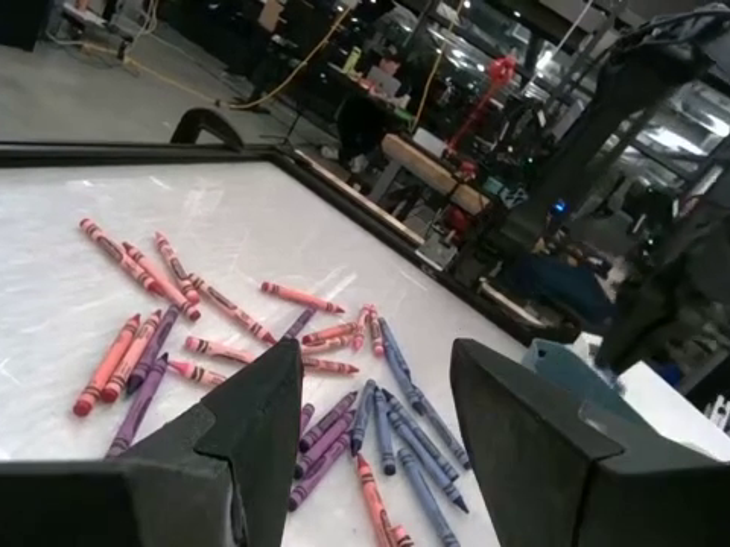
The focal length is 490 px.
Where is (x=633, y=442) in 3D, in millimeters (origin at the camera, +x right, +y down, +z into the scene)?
(34, 21, 64)

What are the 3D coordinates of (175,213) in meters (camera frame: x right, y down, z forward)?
(-0.187, -0.059, 0.473)

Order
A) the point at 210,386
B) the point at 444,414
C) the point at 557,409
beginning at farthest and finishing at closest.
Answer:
the point at 444,414, the point at 210,386, the point at 557,409

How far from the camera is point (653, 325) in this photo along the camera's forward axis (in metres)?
0.44

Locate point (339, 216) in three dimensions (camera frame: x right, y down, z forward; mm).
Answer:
(-41, -90, 779)

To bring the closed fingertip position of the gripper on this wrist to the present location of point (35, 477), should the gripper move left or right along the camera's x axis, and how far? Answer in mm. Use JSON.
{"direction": "left", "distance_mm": 26}

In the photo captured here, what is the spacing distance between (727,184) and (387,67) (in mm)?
2669

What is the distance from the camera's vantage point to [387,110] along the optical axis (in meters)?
2.85

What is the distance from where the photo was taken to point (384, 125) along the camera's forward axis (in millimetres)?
2902

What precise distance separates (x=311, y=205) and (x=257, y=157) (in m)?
0.12

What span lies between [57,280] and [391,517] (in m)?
0.26

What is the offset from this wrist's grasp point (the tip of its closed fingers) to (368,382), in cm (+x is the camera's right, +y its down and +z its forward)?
(0.0, 6.7, 28.2)

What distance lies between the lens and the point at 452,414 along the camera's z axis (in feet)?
1.47

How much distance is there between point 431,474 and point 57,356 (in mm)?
260

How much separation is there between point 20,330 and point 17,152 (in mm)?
197

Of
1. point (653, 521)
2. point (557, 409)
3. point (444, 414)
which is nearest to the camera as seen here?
point (653, 521)

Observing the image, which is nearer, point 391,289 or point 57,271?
point 57,271

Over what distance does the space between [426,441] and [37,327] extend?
0.28m

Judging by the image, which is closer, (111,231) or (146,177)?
(111,231)

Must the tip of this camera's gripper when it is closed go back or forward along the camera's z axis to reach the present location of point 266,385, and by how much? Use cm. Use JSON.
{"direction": "back", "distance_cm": 2.9}

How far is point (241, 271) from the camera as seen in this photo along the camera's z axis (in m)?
0.45

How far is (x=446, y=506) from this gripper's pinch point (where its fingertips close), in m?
0.28

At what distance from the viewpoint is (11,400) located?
0.704 ft

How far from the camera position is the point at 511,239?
0.69m

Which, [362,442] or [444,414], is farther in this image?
[444,414]

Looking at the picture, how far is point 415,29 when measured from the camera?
9.458 feet

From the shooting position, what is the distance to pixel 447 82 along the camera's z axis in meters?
2.85
